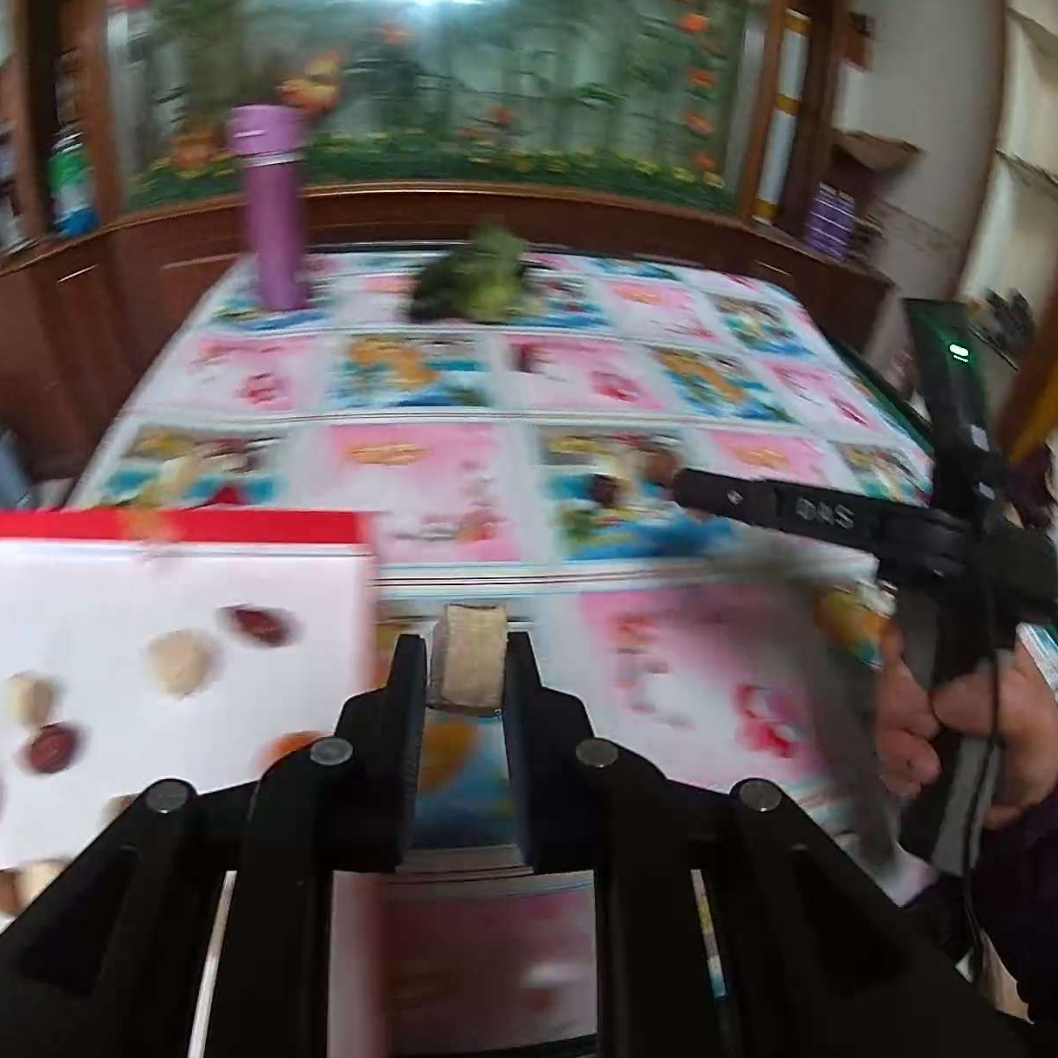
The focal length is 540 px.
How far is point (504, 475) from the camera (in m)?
0.339
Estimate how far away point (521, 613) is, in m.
0.264
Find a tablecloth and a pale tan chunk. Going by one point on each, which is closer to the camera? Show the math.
Tablecloth: pixel (657, 640), depth ≈ 25.4 cm
Pale tan chunk: pixel (471, 655), depth ≈ 10.5 cm
Comparison: 10.5 < 25.4
Closer: pale tan chunk
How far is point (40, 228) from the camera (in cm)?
95.7
